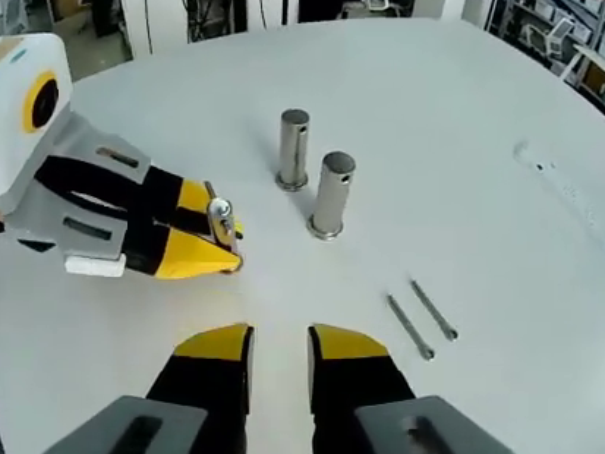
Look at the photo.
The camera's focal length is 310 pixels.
Is the distance from the camera to pixel (166, 76) smaller than the distance from the camera to pixel (273, 375)? Yes or no? No
closer to camera: pixel (422, 311) or pixel (478, 210)? pixel (422, 311)
closer one? pixel (21, 30) / pixel (38, 293) pixel (38, 293)
For this image, determine the depth of pixel (528, 144). Measure in cm. Number only. 33.1
dist pixel (38, 293) to pixel (166, 76)? Measure in cm. Number only. 31.6
